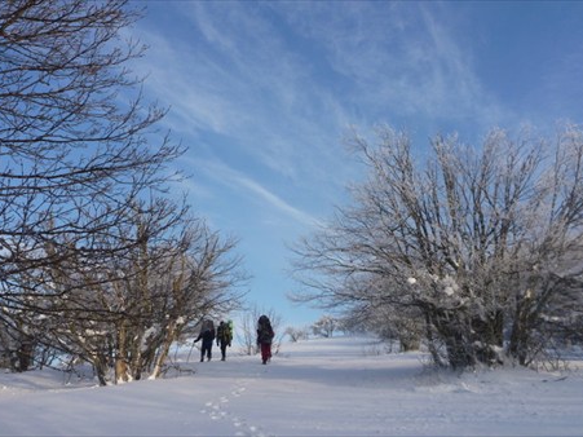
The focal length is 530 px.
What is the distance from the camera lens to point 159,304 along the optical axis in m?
10.3

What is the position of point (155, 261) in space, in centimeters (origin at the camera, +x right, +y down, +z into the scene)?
(-129, 41, 494)

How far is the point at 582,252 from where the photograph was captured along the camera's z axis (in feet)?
40.3

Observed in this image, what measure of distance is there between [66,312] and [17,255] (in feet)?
2.62

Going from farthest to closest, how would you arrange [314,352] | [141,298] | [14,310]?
[314,352] → [141,298] → [14,310]

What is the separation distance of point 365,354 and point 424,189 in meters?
14.1

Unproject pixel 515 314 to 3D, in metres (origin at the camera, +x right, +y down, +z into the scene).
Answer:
(5.17, 2.23, 12.52)

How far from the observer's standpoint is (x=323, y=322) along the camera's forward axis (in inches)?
2569

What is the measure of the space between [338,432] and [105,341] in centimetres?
839

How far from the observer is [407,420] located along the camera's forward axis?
6707mm

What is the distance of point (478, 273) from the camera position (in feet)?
40.2

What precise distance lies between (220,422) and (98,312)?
10.7 feet

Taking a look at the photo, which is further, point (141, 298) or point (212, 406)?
point (212, 406)

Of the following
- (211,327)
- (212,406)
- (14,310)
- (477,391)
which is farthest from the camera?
(211,327)

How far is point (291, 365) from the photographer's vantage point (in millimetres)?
18005

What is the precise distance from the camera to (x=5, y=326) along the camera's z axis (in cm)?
414

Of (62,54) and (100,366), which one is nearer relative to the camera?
(62,54)

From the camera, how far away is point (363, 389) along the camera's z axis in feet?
36.5

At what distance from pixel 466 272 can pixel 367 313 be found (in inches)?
106

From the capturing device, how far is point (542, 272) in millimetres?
11976

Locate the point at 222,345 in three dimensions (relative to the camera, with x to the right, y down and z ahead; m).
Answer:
(-2.60, 4.82, 19.90)

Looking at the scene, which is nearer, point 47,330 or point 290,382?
point 47,330

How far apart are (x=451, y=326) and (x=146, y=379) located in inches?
297
